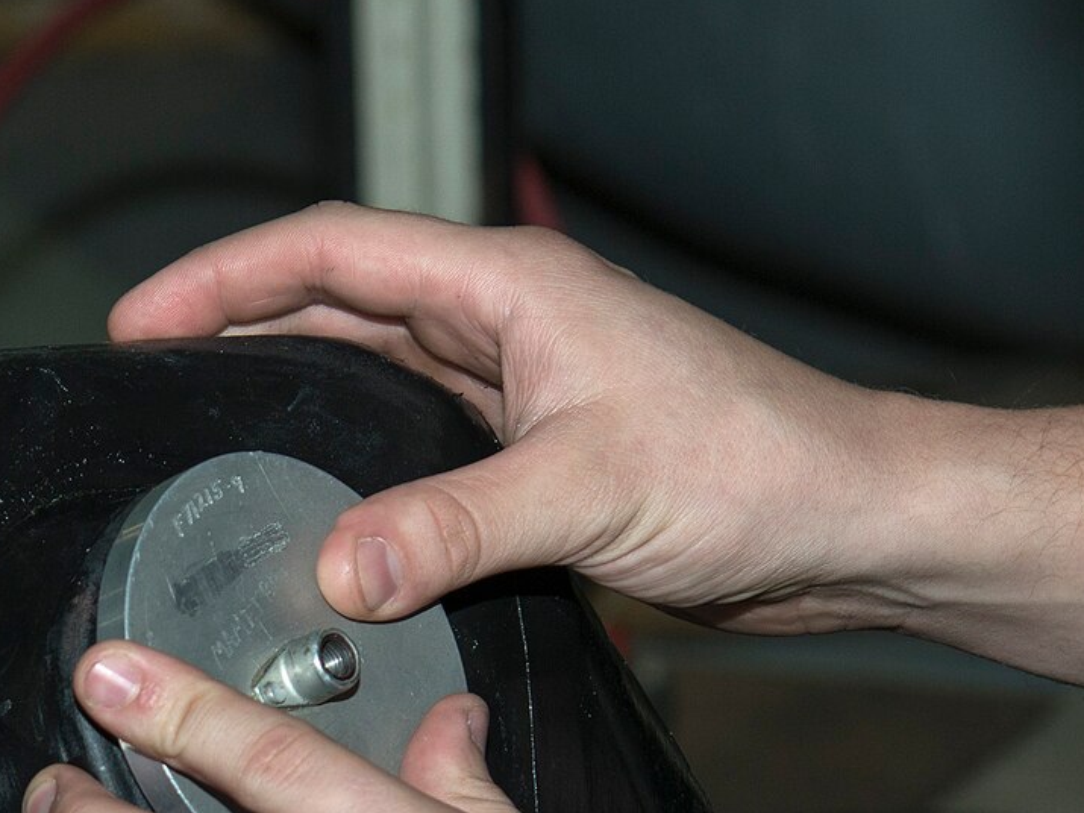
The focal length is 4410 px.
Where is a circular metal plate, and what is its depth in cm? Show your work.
Pixel: (255, 607)
Edge pixels: (152, 492), (397, 768)
Size in the image = √((397 - 152)² + (768 - 492)²) = 369 px
Physical size ≈ 8.4 cm
Distance from the camera = focal length · physical size / size in the image = 4410 · 8.4 / 369 = 100.4 cm
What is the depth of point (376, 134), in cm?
209.6
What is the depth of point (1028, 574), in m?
1.19
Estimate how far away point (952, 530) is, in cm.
117.1
